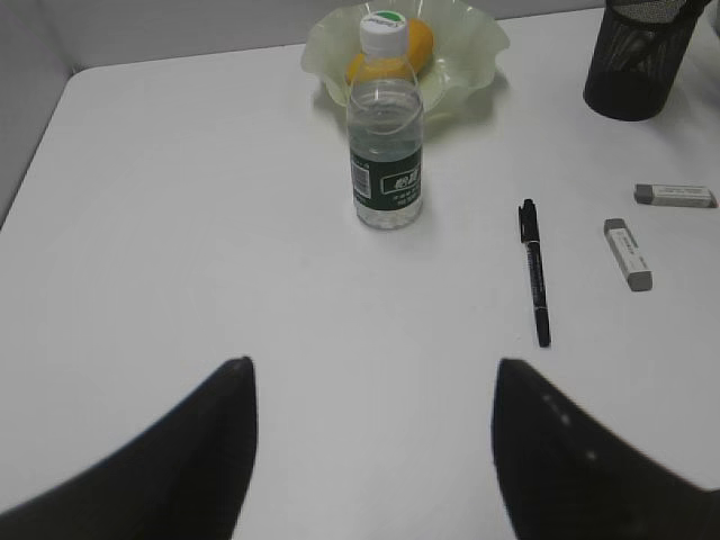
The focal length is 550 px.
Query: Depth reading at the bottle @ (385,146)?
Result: Roughly 41.1 cm.
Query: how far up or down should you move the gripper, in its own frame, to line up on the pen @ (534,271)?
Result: It's 9.4 cm down in the gripper's frame.
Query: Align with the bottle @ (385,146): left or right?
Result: Looks like right.
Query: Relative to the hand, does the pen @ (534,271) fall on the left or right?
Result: For the pen @ (534,271), it's right.
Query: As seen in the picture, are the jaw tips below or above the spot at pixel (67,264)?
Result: In the picture, the jaw tips are below the spot at pixel (67,264).
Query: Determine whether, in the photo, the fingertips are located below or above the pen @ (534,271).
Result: In the photo, the fingertips are below the pen @ (534,271).
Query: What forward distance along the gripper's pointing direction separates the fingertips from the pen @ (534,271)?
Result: Roughly 29.5 cm ahead of the tips.
